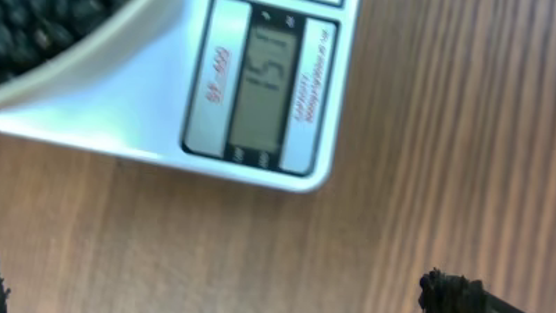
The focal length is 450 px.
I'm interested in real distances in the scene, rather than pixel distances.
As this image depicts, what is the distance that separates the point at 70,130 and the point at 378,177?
13.3cm

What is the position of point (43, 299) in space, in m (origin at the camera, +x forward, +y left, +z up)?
(0.189, 0.102, -0.063)

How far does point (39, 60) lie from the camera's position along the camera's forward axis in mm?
144

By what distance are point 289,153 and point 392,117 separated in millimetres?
55

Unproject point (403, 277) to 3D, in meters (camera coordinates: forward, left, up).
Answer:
(0.208, -0.054, -0.053)

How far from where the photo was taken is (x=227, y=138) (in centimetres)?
18.1

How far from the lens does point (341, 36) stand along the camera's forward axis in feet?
0.631

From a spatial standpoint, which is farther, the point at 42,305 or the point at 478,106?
the point at 478,106

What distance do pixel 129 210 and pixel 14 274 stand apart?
58mm

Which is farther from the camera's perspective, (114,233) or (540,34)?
(540,34)

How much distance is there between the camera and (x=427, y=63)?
21.3 centimetres

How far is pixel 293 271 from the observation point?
0.202m

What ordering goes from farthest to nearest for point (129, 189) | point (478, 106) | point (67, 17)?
point (478, 106) > point (129, 189) > point (67, 17)

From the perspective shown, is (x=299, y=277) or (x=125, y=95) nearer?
(x=125, y=95)

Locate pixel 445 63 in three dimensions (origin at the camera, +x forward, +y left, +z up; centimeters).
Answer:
(21.4, -7.6, 4.3)

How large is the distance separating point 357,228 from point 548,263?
8.6cm

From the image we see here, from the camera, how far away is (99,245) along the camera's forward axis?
192mm

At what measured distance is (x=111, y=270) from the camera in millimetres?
193

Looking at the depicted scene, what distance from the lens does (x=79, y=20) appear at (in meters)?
0.141

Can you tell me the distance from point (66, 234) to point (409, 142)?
0.158m

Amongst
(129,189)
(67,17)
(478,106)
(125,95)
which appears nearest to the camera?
(67,17)

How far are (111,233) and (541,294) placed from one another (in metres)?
0.191

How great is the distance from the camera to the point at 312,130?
0.618 feet
